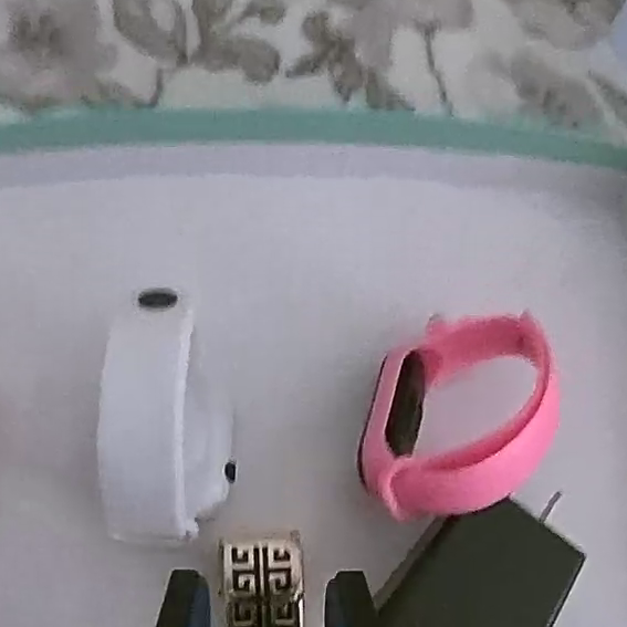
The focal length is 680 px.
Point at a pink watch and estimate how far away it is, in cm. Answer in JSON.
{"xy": [466, 479], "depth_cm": 15.0}
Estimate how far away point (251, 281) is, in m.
0.208
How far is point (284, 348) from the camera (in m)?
0.201
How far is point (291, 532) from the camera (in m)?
0.184
